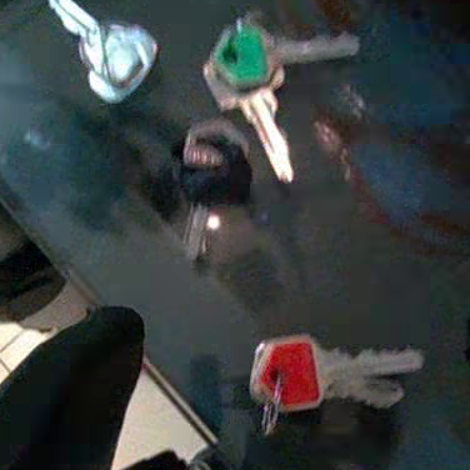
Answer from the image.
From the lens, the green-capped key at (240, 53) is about 6.9 inches away.
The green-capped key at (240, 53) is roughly 0.7 inches across.
